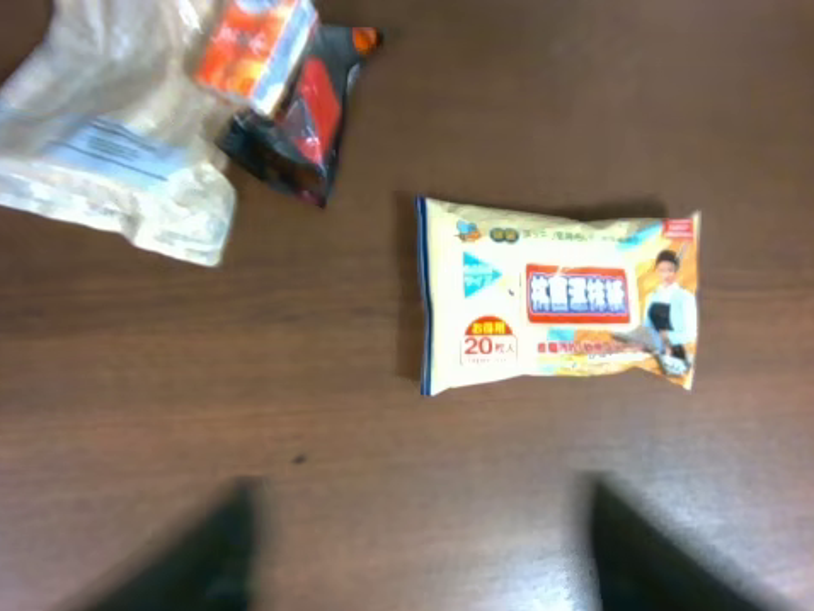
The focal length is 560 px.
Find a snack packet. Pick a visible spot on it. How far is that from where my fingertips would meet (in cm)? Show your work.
Where the fingertips would meet: at (420, 502), depth ~ 9.5 cm
Snack packet: at (562, 295), depth ~ 39.0 cm
Ahead = object depth - fingertip depth = 39.0 - 9.5 = 29.5 cm
Right of the fingertips ~ 9.7 cm
Down from the fingertips ~ -4.2 cm
Distance = sqrt(ahead**2 + right**2 + down**2) = sqrt(29.5**2 + 9.7**2 + (-4.2)**2) = 31.3 cm
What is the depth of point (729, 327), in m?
0.462
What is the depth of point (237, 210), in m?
0.372
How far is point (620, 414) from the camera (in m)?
0.429
